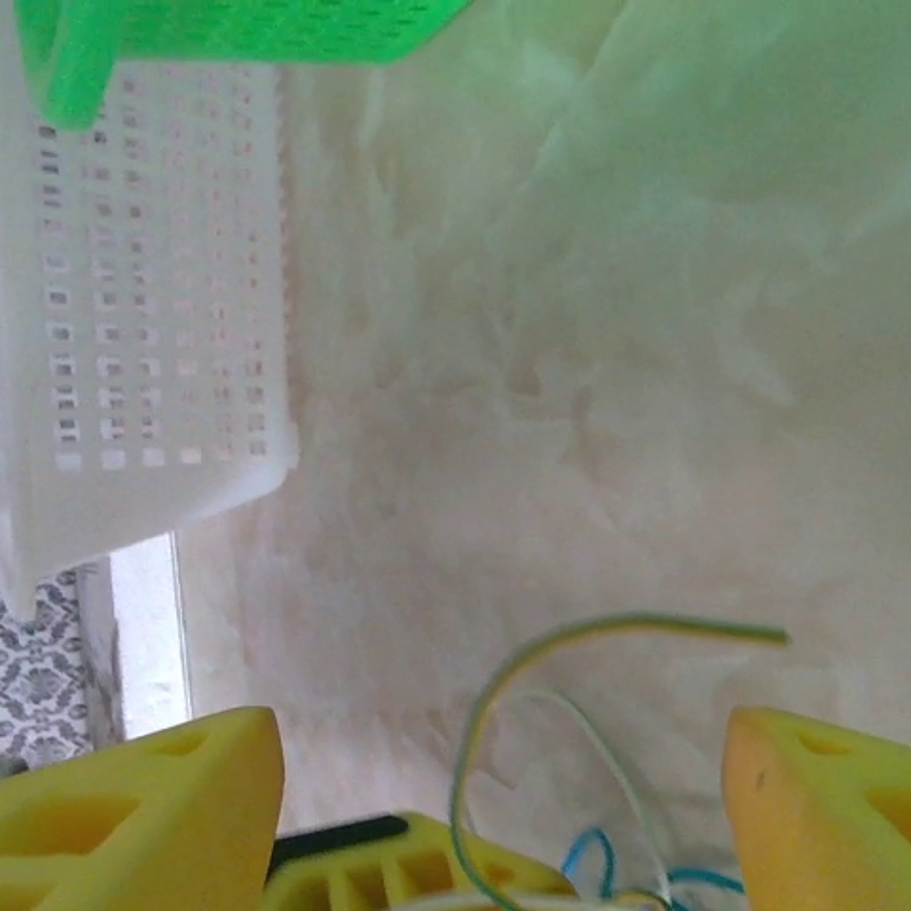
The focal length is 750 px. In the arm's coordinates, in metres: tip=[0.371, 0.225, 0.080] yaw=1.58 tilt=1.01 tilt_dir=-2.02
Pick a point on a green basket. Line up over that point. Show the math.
Green basket: at (74, 38)
Spot straight below the gripper: (813, 645)
Error right in the picture ≈ -0.095 m
Error up in the picture ≈ 0.115 m
Picture right, in the arm's axes = (cos(yaw), sin(yaw)) = (cos(1.58), sin(1.58)) = (-0.009, 1.000)
Picture up, in the arm's axes = (-sin(yaw), cos(yaw)) = (-1.000, -0.009)
Move = error right × picture right + error up × picture up = -0.095 × (-0.009, 1.000) + 0.115 × (-1.000, -0.009) = (-0.114, -0.096) m
Target = tip + move = (0.371, 0.225) + (-0.114, -0.096) = (0.257, 0.129) m
Distance to move = √((-0.114)² + (-0.096)²) = 0.149 m
Lined up before the move (within 0.02 m)? 0.149 ≥ 0.02, so no
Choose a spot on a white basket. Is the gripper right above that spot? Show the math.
White basket: at (122, 245)
Spot straight below the gripper: (813, 645)
Error right in the picture ≈ -0.204 m
Error up in the picture ≈ 0.098 m
Picture right, in the arm's axes = (cos(yaw), sin(yaw)) = (cos(1.58), sin(1.58)) = (-0.009, 1.000)
Picture up, in the arm's axes = (-sin(yaw), cos(yaw)) = (-1.000, -0.009)
Move = error right × picture right + error up × picture up = -0.204 × (-0.009, 1.000) + 0.098 × (-1.000, -0.009) = (-0.096, -0.205) m
Target = tip + move = (0.371, 0.225) + (-0.096, -0.205) = (0.275, 0.020) m
Distance to move = √((-0.096)² + (-0.205)²) = 0.226 m
Lined up (within 0.02 m)? 0.226 ≥ 0.02, so no
